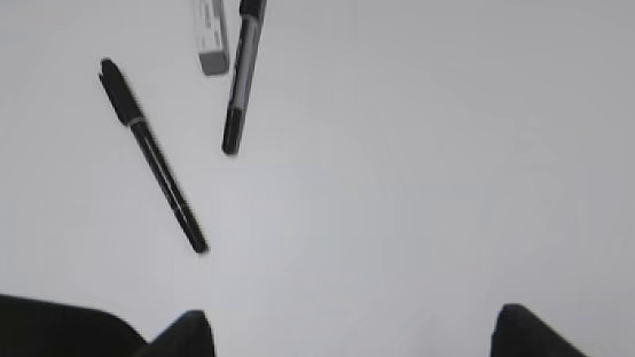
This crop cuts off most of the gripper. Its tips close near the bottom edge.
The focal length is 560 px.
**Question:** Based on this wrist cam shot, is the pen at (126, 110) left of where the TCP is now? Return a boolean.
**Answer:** true

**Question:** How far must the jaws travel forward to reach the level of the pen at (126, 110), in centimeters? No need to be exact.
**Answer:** 25cm

